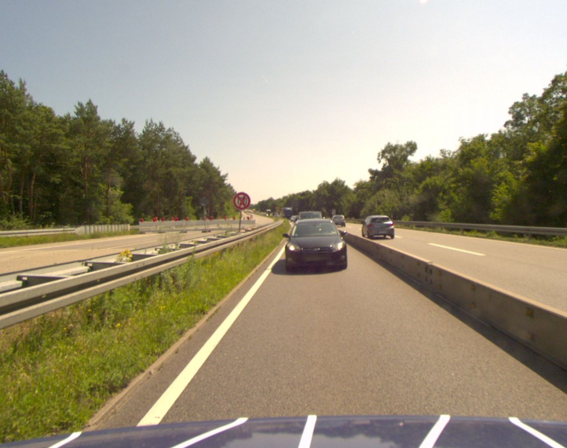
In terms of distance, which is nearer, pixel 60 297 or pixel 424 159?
pixel 60 297

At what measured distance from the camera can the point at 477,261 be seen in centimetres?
1262

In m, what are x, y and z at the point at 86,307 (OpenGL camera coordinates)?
(-2.24, -0.95, -4.73)

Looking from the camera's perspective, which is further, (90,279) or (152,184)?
(152,184)

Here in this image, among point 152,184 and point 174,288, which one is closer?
point 174,288

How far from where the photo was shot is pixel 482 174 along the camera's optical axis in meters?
33.4

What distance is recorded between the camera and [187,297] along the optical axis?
7.38m

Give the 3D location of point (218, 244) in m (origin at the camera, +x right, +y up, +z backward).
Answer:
(-1.98, -0.63, -12.59)

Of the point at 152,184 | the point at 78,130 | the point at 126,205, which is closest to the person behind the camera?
the point at 78,130

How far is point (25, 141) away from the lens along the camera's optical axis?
37.1 meters

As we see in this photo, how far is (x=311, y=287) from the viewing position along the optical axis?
924cm

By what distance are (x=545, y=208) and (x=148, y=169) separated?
177ft

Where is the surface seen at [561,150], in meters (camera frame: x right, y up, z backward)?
(17.99, 4.71, -23.93)

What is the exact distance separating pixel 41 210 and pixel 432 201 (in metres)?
45.2

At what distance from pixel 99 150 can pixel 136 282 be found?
5107 cm

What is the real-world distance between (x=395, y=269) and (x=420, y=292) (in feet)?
9.02

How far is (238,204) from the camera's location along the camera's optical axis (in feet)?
54.2

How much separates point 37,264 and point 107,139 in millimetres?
38824

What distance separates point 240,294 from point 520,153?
3473cm

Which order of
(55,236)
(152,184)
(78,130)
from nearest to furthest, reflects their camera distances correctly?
(55,236)
(78,130)
(152,184)

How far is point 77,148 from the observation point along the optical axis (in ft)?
157

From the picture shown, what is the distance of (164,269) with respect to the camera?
23.9 feet

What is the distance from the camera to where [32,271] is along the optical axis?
1096cm
